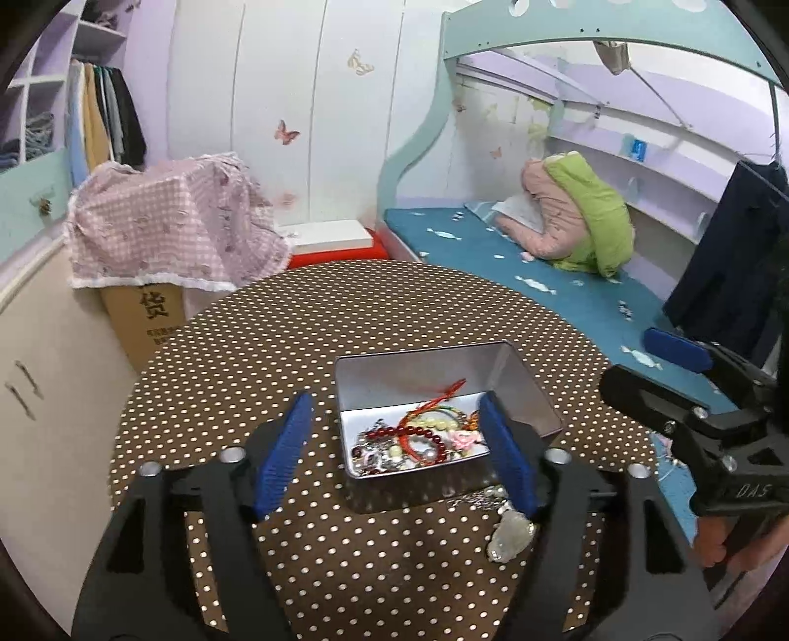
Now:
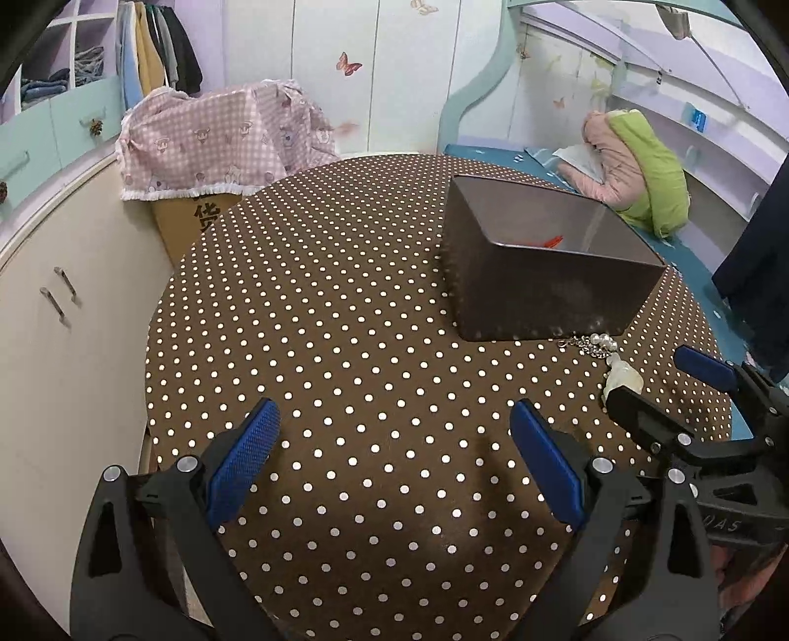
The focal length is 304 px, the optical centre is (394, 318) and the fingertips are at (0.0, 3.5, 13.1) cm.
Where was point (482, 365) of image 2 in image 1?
[371, 535]
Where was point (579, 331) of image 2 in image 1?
[472, 487]
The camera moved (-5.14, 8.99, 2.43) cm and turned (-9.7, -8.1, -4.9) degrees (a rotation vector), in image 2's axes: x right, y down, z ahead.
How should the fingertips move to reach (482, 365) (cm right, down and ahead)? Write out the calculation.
Match in image 1: (371, 535)
Lens distortion: too large to triangulate
Estimated depth: about 16.6 cm
Right of the camera: about 5.0 cm
Down from the camera: about 2.7 cm
Offset = (right, down, depth) - fingertips = (5.0, 2.7, 16.6) - (0.0, 3.5, 13.1) = (5.0, -0.8, 3.5) cm
Between the fingers? no
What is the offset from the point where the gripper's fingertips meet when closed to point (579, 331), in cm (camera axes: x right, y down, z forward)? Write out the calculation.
Match in image 1: (472, 487)
Lens distortion: too large to triangulate
Estimated depth: about 17.4 cm
Right of the camera: about 12.3 cm
Down from the camera: about 0.9 cm
Offset = (right, down, depth) - fingertips = (12.3, 0.9, 17.4) - (0.0, 3.5, 13.1) = (12.3, -2.6, 4.3) cm
Between the fingers? no
